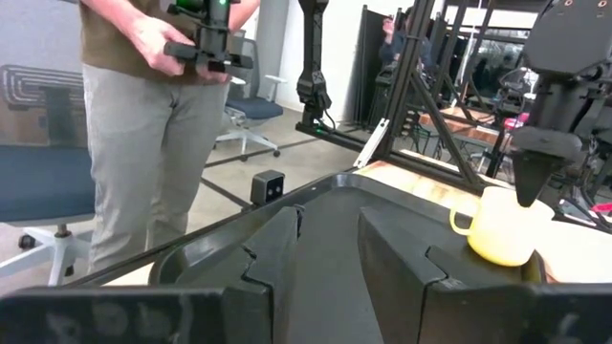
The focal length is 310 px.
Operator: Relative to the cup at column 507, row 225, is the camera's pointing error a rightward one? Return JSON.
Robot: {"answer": "no"}
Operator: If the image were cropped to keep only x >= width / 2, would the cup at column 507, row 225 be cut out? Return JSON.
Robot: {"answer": "no"}
